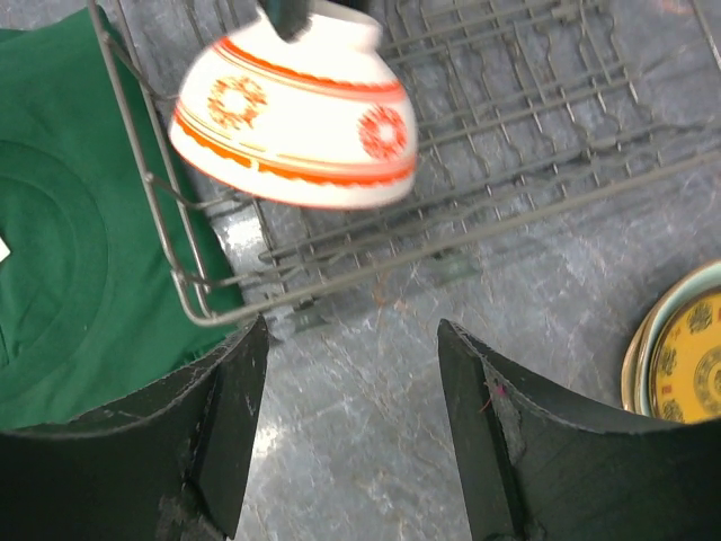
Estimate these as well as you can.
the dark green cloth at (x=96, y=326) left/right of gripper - Left.
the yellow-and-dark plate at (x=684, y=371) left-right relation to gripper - Right.
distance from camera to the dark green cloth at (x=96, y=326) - 295 mm.
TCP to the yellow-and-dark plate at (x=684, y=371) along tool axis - 70 mm.
